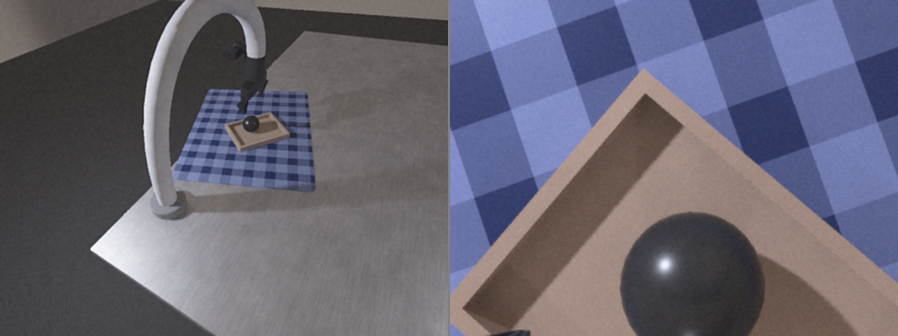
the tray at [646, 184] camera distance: 230 mm
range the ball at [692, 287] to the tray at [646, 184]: 65 mm
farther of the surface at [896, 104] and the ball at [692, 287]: the surface at [896, 104]
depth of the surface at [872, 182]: 227 mm
